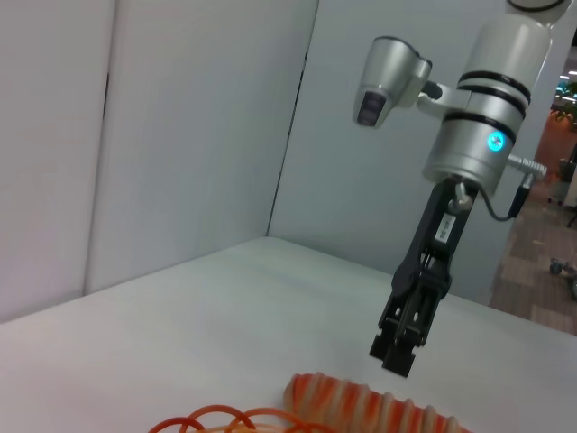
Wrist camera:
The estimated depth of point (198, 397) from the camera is 16.1 inches.
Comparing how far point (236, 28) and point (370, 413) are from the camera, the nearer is point (370, 413).
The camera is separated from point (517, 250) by 129.2 inches.
